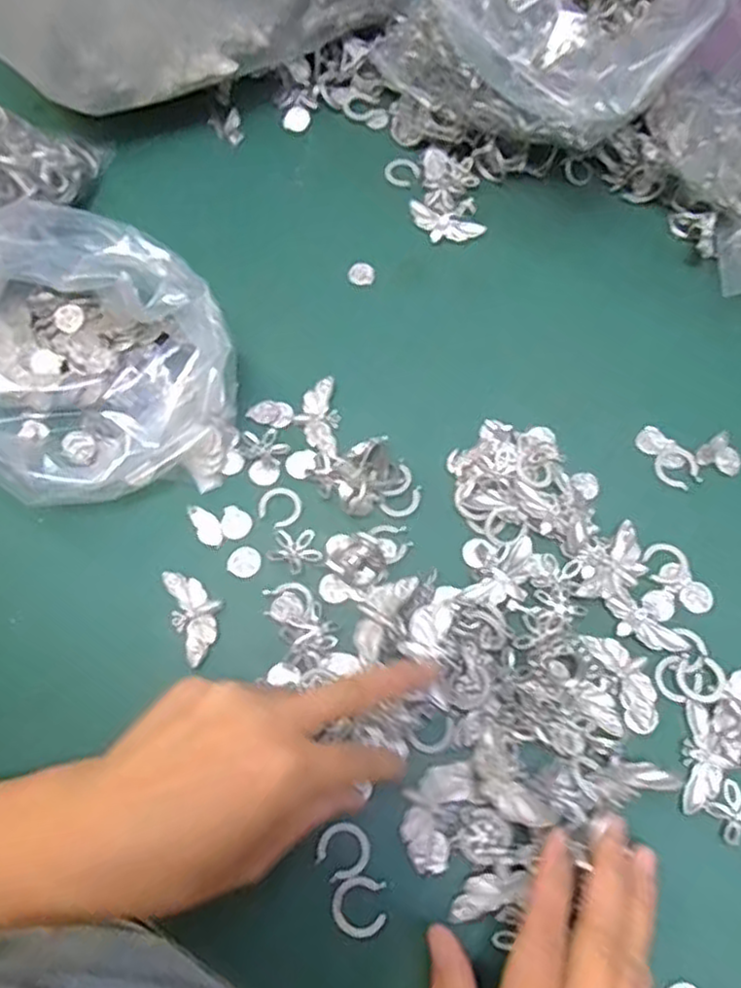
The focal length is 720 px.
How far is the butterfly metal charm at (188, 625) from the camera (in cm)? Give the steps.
Endpoints: (171, 571), (194, 669)
Actual size ≈ 4.8 cm
Apparent size = √((194 − 171)² + (669 − 571)²) = 101 px
Depth = focal length × actual size / apparent size = 720 × 4.8 / 101 = 34.2 cm
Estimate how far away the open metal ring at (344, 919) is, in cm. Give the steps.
Endpoints: (359, 875), (359, 940)
Actual size ≈ 2.7 cm
Apparent size = 940 − 875 = 65 px
Depth = focal length × actual size / apparent size = 720 × 2.7 / 65 = 29.9 cm
